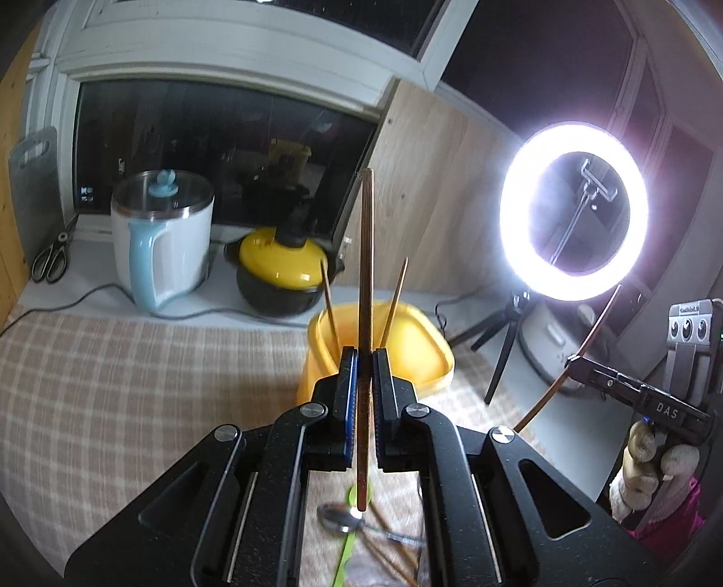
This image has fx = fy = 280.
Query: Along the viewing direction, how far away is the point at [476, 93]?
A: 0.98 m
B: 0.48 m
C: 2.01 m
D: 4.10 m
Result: B
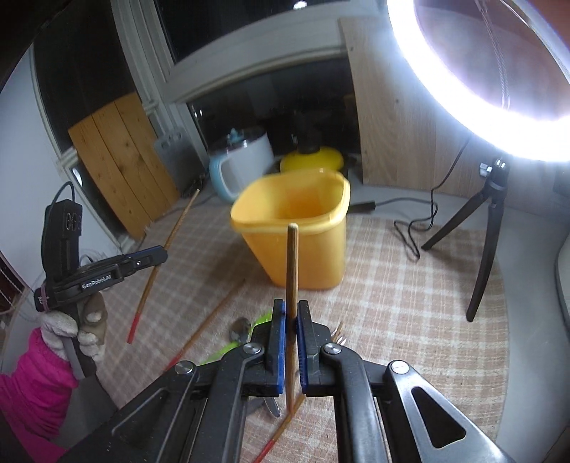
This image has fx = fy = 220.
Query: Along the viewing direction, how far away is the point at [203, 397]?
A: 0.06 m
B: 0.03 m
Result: A
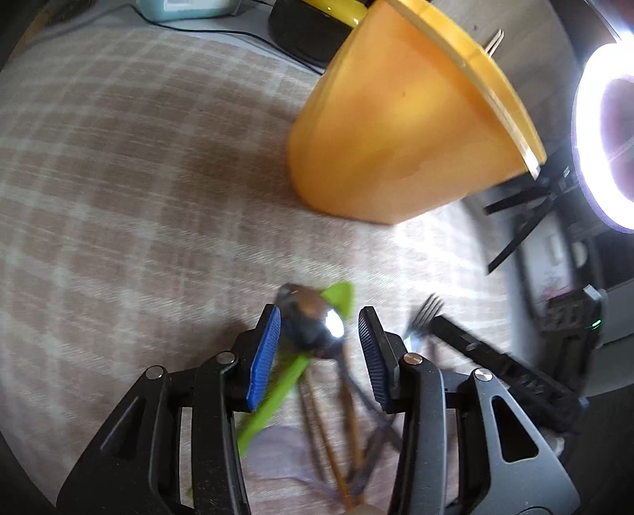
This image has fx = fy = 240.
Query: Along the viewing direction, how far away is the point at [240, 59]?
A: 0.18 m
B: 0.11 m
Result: A
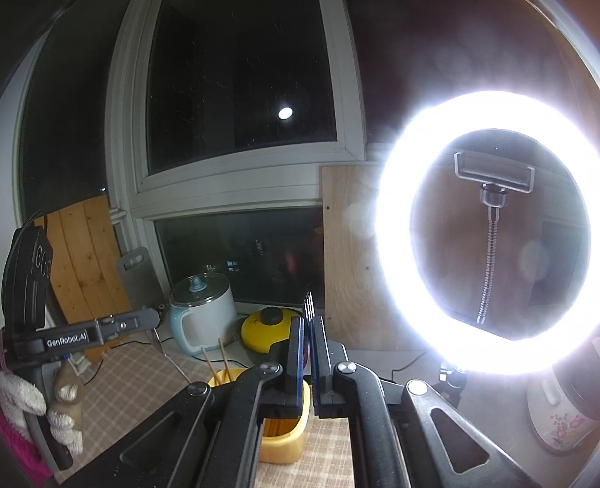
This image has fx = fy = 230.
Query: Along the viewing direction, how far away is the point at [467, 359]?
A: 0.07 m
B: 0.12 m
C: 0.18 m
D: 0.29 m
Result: C
